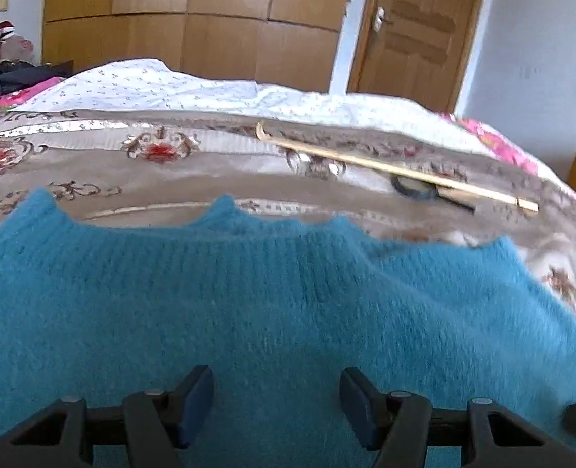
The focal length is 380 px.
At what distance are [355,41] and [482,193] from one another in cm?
230.6

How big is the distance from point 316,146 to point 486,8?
2.872m

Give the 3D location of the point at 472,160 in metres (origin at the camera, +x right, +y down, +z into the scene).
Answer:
(0.372, -0.159, 0.693)

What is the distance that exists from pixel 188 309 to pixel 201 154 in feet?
1.194

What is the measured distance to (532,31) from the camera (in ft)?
6.239

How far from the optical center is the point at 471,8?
2305 millimetres

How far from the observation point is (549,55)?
5.843 feet

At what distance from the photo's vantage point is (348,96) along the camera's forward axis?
3.167ft

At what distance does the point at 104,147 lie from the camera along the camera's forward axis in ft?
1.541

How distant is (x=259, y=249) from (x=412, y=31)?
9.338 feet

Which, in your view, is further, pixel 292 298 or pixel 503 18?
pixel 503 18

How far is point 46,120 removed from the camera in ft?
1.575

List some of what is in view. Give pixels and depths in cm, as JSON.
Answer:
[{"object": "floral bedspread", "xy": [21, 159], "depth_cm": 41.5}, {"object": "teal fuzzy sweater", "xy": [193, 310], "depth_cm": 15.8}, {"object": "thin wooden stick", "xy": [395, 169], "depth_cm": 55.1}, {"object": "wooden wardrobe", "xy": [193, 7], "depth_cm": 171.4}]

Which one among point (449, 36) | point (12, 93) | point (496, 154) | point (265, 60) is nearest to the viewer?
point (12, 93)

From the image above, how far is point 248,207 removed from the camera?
366 mm

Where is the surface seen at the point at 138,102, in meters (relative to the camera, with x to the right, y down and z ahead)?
(-0.308, -0.286, 0.722)

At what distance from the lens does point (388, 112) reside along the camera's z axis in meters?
0.921

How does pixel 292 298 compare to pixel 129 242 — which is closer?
pixel 292 298
